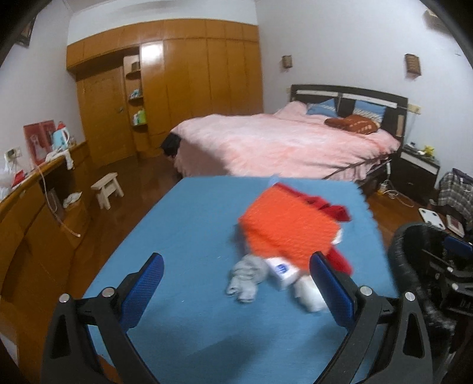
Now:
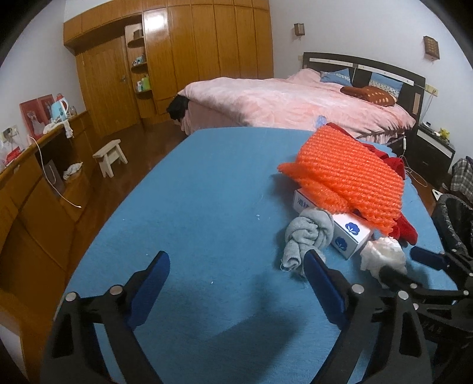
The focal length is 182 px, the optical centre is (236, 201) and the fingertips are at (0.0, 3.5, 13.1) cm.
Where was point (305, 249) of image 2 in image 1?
[243, 283]
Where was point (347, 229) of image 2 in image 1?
[277, 269]
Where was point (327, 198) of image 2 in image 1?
[260, 247]
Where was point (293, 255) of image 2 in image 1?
[233, 286]
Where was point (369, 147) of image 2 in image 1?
[310, 200]
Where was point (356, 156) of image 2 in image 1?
[293, 212]
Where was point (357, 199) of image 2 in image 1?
[285, 247]
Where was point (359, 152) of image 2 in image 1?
[296, 208]
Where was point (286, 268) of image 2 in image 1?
[230, 294]
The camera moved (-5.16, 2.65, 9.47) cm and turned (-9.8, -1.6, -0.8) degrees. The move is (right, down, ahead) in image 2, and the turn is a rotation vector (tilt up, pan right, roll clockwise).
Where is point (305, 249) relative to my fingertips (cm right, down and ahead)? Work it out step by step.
Same point in image 1: (243, 283)
Lens distortion: too large to triangulate
Estimated depth ≈ 16.2 cm
Right of the camera ≈ 6.7 cm
Down from the camera ≈ 4.7 cm
Offset = (right, down, depth) - fingertips = (6.7, 4.7, 16.2) - (0.0, 3.5, 13.1) = (6.7, 1.2, 3.1) cm
Would the fingertips close on that exact spot? no
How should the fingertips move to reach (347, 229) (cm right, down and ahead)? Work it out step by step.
Same point in image 1: (277, 269)
Lens distortion: too large to triangulate
Estimated depth ≈ 16.5 cm
Right of the camera ≈ 11.8 cm
Down from the camera ≈ 3.0 cm
Offset = (right, down, depth) - fingertips = (11.8, 3.0, 16.5) - (0.0, 3.5, 13.1) = (11.8, -0.5, 3.4) cm
Would the fingertips close on that exact spot? no
